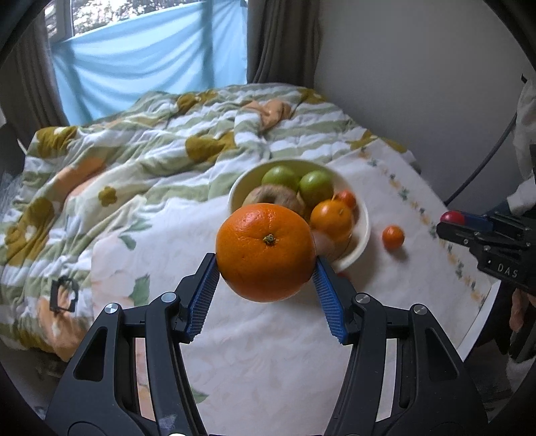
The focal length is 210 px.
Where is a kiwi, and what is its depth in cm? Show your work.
Pixel: (274, 194)
Opposite edges: (249, 193), (302, 202)
Size in pixels = √((302 - 249)² + (202 - 193)²) = 54 px
True size ≈ 6.3 cm
Distance from the camera = focal length · true size / size in pixels = 210 · 6.3 / 54 = 24.5 cm
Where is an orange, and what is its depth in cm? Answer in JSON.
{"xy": [265, 244], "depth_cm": 9.7}
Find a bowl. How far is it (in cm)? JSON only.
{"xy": [348, 253], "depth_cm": 25.0}
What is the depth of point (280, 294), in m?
0.099
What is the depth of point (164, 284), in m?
0.225
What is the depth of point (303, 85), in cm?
128.9
